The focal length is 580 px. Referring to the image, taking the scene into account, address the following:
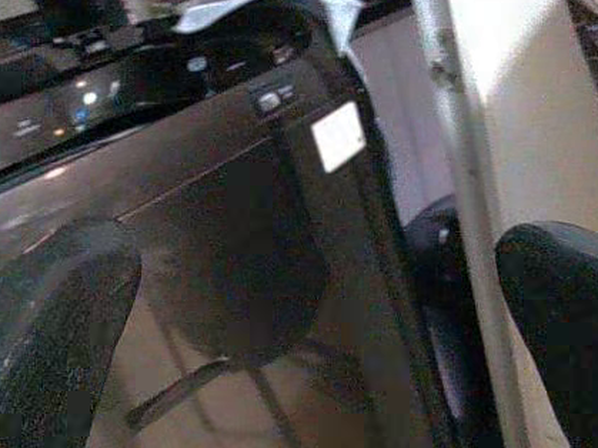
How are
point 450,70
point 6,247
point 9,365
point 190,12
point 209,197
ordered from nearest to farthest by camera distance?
point 9,365 → point 6,247 → point 209,197 → point 450,70 → point 190,12

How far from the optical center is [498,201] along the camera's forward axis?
0.563 metres

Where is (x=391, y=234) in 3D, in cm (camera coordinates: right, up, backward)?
(8.6, -0.9, -55.0)

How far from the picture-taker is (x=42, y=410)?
68 millimetres

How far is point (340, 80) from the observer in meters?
0.493

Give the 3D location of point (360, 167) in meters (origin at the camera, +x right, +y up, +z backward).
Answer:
(0.053, 0.051, -0.512)

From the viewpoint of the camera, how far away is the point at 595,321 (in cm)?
7.7

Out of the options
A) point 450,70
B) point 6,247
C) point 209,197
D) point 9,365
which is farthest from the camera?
point 450,70

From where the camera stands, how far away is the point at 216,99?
1.372 ft

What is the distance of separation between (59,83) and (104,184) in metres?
0.380

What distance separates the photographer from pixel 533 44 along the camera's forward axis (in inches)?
18.04

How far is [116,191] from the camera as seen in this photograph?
383 mm

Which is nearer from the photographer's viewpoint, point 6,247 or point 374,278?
point 6,247

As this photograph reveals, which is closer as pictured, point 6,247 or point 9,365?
point 9,365

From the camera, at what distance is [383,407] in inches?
22.51

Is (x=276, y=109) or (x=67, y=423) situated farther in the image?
(x=276, y=109)

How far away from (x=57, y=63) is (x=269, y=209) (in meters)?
0.398

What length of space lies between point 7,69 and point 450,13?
1.646ft

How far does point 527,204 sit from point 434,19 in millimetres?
188

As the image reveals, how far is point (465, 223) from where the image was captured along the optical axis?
1.993 ft

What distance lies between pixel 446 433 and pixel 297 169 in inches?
13.81

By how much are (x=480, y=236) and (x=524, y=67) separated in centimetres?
18.9

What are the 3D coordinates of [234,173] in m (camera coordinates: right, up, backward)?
(-0.049, 0.039, -0.432)
